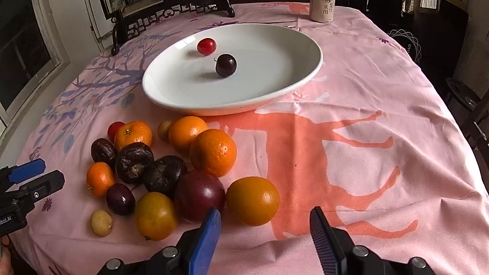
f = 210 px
Find an orange. Give the pixel, then the depth in m.
(252,201), 0.137 m
Is there a white oval plate in view?
Yes
I'd like the distance from the camera to the small pale fruit @ (101,223). Report lengths in m.
Around 0.133 m.
